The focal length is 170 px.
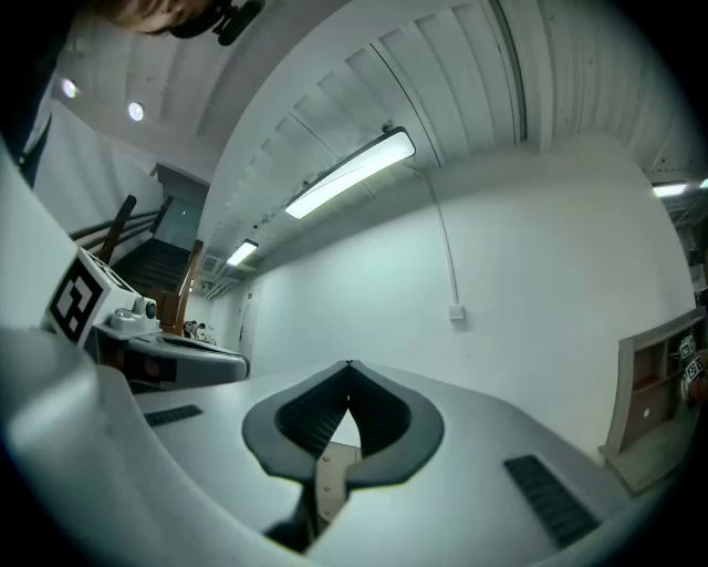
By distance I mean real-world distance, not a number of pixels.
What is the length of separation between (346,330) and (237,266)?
2945mm

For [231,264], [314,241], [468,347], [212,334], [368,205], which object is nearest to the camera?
[468,347]

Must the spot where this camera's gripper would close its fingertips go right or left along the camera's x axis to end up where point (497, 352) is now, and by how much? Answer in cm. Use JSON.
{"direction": "right", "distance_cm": 79.5}

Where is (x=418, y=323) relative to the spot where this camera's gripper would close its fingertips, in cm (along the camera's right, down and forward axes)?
(44.5, 23.8, 92.8)

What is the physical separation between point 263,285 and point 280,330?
1.186 m

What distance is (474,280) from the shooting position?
87.7cm

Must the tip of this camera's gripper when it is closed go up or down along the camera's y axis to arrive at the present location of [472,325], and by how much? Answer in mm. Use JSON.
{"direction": "down", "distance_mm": 209}

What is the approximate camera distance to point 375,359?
1155 mm

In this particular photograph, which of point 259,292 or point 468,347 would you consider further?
point 259,292

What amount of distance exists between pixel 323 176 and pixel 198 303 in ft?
22.876

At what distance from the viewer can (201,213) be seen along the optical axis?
1.603 meters

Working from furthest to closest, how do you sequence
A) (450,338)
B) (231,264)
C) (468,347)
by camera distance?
(231,264)
(450,338)
(468,347)

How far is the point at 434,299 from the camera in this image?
39.86 inches

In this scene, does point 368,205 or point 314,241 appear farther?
point 314,241

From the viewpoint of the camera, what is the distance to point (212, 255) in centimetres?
283.7

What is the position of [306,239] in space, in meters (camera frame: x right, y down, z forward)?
(-0.637, -0.563, 2.276)

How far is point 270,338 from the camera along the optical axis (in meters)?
2.260

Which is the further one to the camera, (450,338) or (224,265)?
(224,265)

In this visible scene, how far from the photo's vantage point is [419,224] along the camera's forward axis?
3.990 feet

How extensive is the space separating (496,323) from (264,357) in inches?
109.39

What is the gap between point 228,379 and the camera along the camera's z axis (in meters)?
0.105

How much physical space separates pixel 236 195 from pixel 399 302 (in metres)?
2.111

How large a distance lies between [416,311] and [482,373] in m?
0.551

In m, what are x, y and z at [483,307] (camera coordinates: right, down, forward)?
(0.757, 0.159, 0.806)

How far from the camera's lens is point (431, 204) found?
118.7 cm

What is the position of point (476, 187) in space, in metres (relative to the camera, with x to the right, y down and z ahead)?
(0.916, -0.679, 0.972)

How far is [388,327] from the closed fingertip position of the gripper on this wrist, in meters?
1.130
